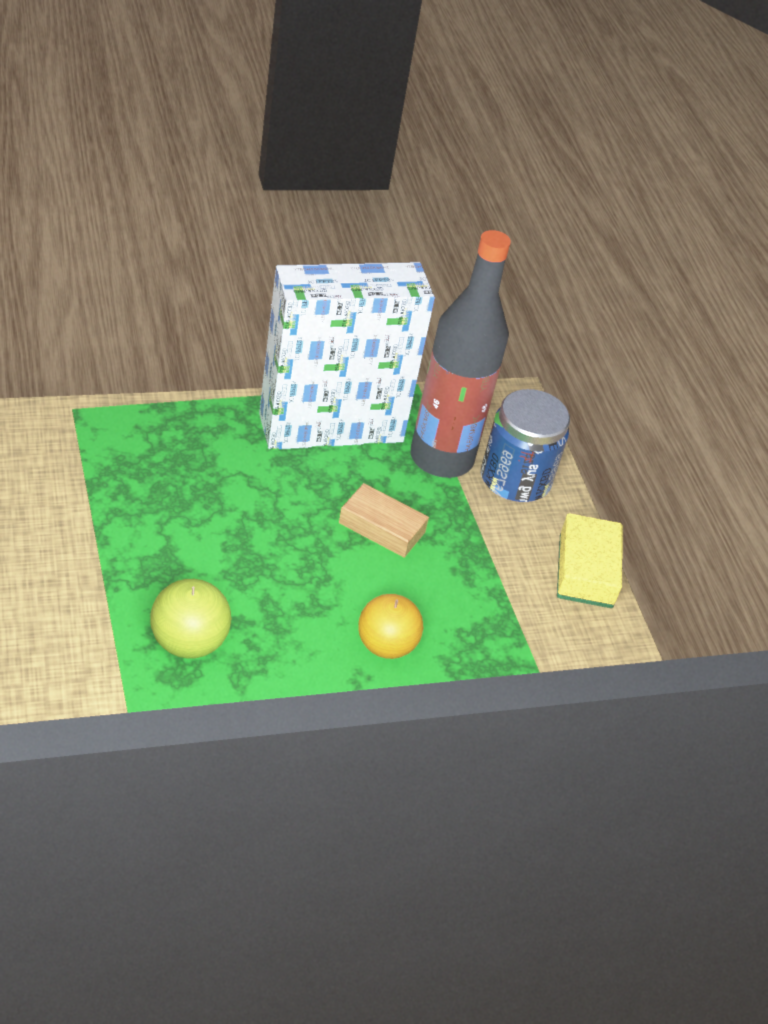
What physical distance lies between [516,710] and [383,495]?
2.832ft

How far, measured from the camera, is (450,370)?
4.921ft

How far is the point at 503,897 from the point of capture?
827 millimetres

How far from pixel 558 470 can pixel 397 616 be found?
361mm

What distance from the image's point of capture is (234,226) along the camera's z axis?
3.06m

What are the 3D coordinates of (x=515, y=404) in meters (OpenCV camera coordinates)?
(0.144, -0.118, 1.554)

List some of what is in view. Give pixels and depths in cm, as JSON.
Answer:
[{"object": "bottle", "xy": [463, 368], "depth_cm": 149.2}, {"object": "sponge", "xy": [590, 561], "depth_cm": 150.1}]

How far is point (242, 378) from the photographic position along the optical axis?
2.72 m

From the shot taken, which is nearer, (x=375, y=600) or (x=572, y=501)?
(x=375, y=600)

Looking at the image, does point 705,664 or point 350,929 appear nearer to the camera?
point 705,664

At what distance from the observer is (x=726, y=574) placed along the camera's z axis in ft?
8.37

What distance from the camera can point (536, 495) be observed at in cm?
159.1

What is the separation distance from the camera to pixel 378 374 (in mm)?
1549

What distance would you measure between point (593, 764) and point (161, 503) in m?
0.86

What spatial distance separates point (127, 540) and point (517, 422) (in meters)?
0.43

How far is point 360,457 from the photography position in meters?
1.61

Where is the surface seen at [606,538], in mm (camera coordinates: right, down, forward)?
(240, 29, 1528)

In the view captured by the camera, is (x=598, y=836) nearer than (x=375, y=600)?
Yes
